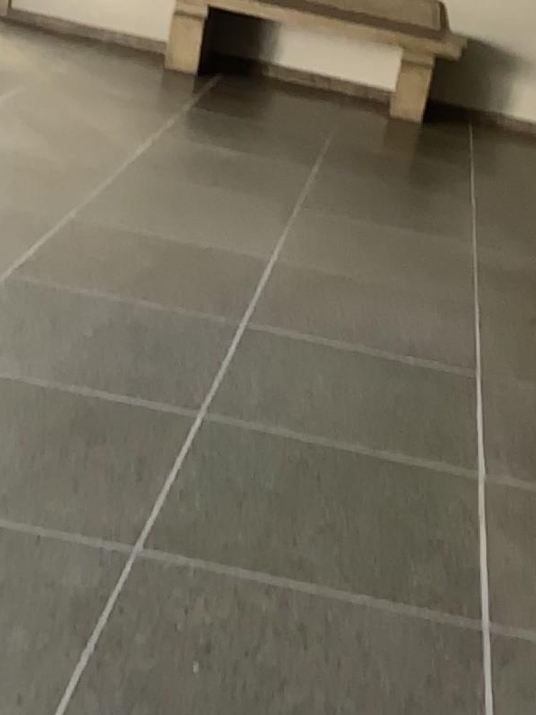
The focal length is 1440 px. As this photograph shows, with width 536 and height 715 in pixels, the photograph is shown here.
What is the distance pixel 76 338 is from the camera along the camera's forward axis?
12.5 feet

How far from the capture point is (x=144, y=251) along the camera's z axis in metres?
4.59

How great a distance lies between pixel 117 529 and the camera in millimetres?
2917

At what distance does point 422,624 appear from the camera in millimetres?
2787

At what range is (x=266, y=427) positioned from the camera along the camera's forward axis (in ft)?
11.5

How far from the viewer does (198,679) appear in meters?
2.49

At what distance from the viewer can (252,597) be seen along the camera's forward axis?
2.77 meters

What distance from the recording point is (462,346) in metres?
4.33
